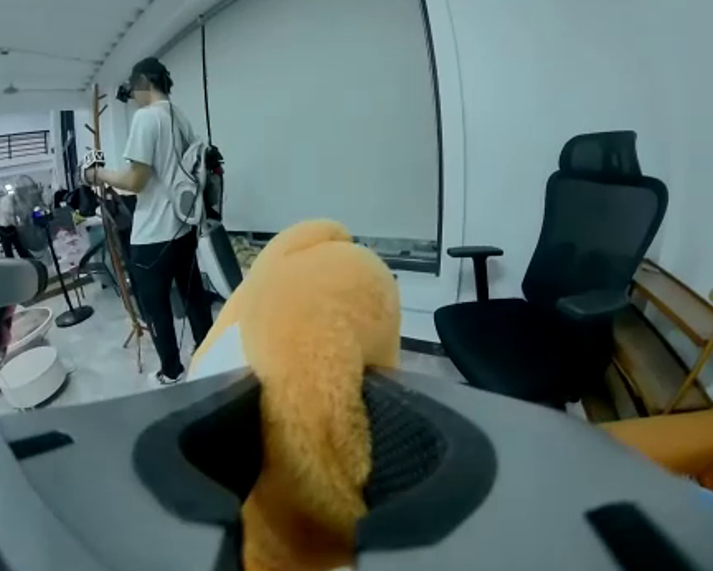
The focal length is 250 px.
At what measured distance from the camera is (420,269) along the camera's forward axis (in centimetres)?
150.4

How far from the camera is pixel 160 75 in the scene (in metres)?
0.656

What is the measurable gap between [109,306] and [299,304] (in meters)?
2.855

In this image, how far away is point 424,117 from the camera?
106.8cm

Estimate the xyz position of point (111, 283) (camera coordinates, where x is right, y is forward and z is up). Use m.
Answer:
(-2.668, 1.979, -0.079)

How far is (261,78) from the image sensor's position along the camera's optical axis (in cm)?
120.4

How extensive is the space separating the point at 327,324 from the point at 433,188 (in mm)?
1285

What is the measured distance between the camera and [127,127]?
1913 millimetres

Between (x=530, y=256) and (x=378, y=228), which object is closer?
(x=530, y=256)

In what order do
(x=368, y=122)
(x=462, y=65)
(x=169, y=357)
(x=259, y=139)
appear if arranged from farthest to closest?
(x=259, y=139)
(x=368, y=122)
(x=169, y=357)
(x=462, y=65)

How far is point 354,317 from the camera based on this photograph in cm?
11.0

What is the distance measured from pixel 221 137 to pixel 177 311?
141.8 centimetres

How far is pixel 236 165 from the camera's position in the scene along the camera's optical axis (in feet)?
5.084

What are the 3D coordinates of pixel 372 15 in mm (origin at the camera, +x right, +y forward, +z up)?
(149, 875, 1406)

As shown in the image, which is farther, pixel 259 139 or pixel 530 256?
pixel 259 139

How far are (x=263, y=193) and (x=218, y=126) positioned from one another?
69.5cm

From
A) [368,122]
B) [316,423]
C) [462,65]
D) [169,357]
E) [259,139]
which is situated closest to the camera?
[316,423]

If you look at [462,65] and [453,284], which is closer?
[462,65]

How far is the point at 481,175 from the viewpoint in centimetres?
96.7

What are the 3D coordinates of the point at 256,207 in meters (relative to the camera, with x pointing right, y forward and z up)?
(-0.716, 1.633, 0.559)

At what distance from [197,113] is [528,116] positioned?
226.4 centimetres

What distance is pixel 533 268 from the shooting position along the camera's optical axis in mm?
964

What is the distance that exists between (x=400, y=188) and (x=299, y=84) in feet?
2.896
